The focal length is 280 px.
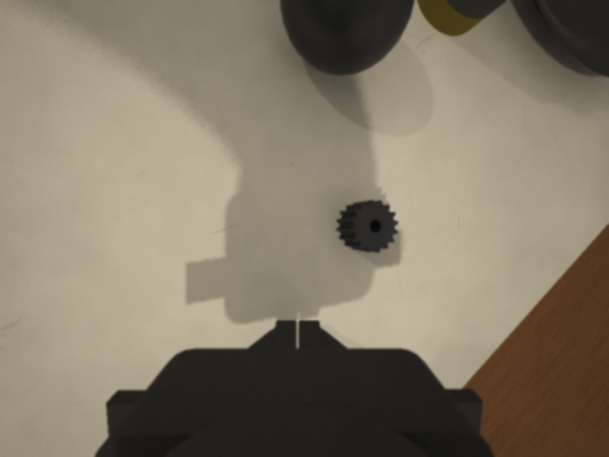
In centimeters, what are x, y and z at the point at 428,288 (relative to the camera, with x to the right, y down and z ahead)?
(7.5, 3.6, 16.7)

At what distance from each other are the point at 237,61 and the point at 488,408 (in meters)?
1.39

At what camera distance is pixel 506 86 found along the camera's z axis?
182 millimetres

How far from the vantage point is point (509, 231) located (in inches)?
7.24

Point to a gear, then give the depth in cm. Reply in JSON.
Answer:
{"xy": [362, 226], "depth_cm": 13.4}

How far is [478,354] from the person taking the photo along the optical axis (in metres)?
0.18

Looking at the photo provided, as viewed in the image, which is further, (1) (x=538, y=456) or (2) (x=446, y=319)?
(1) (x=538, y=456)

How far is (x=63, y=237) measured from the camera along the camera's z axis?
116 mm

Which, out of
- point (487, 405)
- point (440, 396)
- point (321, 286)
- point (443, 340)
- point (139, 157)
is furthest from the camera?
point (487, 405)

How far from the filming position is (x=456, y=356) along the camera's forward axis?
0.17 meters

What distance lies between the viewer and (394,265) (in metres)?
0.16

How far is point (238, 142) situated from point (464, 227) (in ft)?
0.47

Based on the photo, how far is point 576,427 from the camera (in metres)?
1.18

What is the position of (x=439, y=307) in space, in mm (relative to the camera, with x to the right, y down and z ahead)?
(82, 48, 169)

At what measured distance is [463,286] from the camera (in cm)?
17.4

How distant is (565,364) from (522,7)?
1.53 meters

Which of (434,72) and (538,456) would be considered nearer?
(434,72)

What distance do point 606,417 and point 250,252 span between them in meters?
1.93
